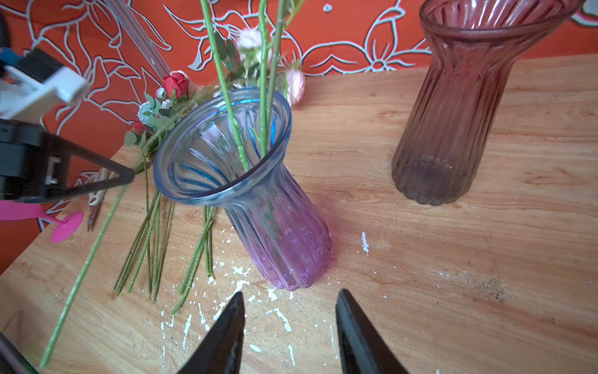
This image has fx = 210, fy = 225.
**State the up/down offset of the vase at (480,34) from the gripper's pointing line in the end effector's frame.
A: 109 mm up
B: 109 mm down**
A

**I'm aiming for the vase at (480,34): left or right from here?
A: left
B: right**
B

**Quick check: fingertips to the vase at (480,34), along the approach axis, how far?
A: 36 mm
B: 64 mm
C: 111 mm
D: 21 mm**
C

